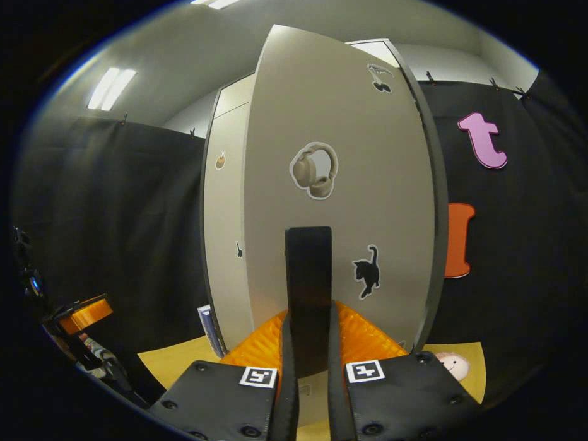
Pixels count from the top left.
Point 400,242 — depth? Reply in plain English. Point 400,242 lies at roughly 13.6 cm from the camera.
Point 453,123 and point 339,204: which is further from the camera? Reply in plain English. Checking point 453,123 against point 339,204, the farther from the camera turns out to be point 453,123.
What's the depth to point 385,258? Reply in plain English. The depth of point 385,258 is 13.9 cm.
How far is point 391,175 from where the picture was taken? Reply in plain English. The camera depth at point 391,175 is 13.7 cm.
